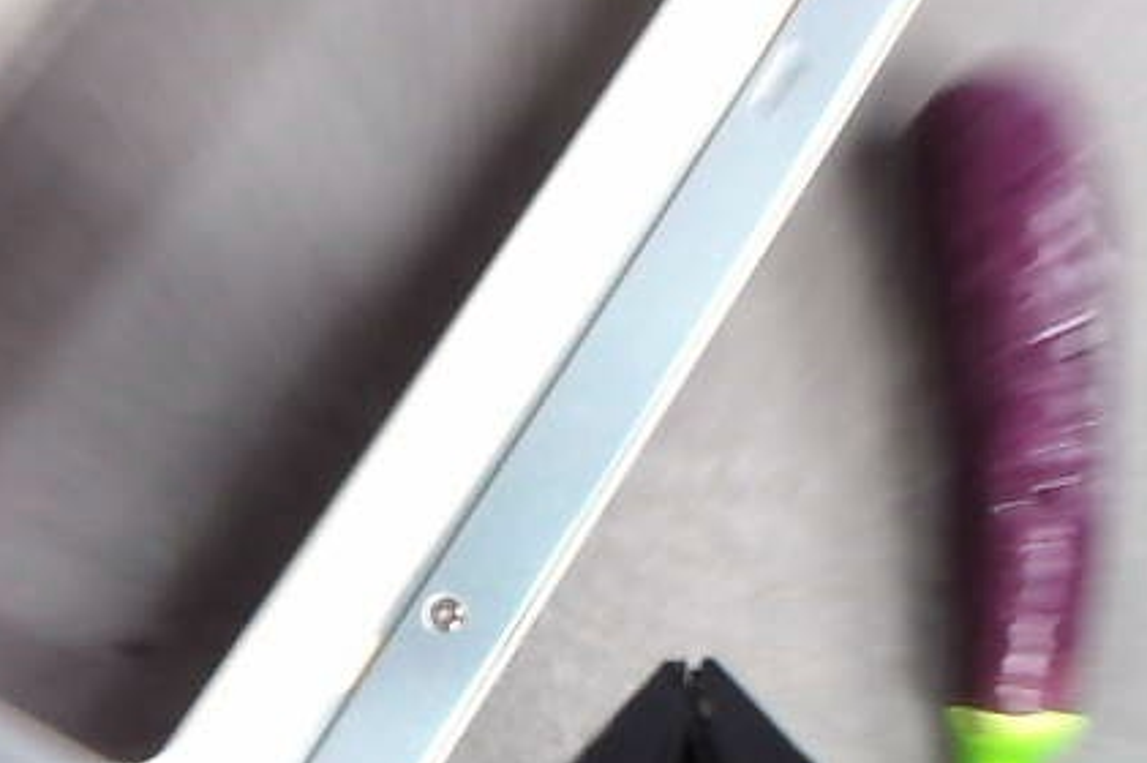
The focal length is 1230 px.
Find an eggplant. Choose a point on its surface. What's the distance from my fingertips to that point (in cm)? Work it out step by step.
Where the fingertips would meet: pixel (697, 748), depth ~ 12.3 cm
Eggplant: pixel (1014, 434), depth ~ 27.5 cm
Ahead = object depth - fingertip depth = 27.5 - 12.3 = 15.2 cm
Right of the fingertips ~ 7.2 cm
Down from the fingertips ~ -3.3 cm
Straight-line distance = sqrt(ahead**2 + right**2 + down**2) = sqrt(15.2**2 + 7.2**2 + (-3.3)**2) = 17.1 cm
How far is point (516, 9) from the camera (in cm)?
29.2
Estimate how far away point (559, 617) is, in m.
0.284
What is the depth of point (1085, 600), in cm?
28.5
